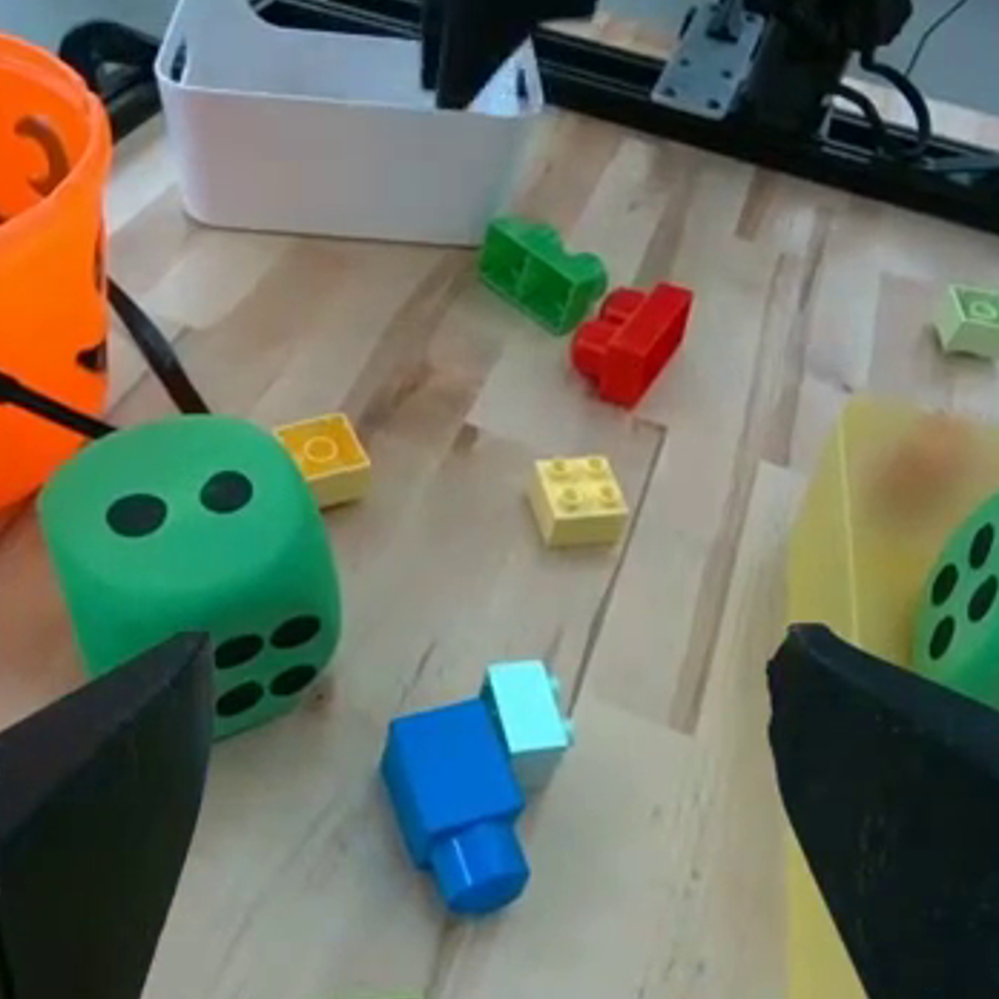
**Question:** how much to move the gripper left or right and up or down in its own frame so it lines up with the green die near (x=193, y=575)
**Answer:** Left 6.9 cm, down 5.3 cm

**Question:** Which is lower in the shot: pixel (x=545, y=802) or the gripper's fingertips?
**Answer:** Pixel (x=545, y=802)

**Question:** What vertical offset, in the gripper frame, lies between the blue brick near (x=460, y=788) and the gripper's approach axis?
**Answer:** Down 12.1 cm

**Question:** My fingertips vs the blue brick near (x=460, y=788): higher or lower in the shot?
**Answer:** Higher

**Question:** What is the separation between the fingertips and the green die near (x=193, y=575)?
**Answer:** Approx. 16.8 cm

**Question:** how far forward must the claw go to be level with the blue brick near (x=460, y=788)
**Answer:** Approx. 13.8 cm

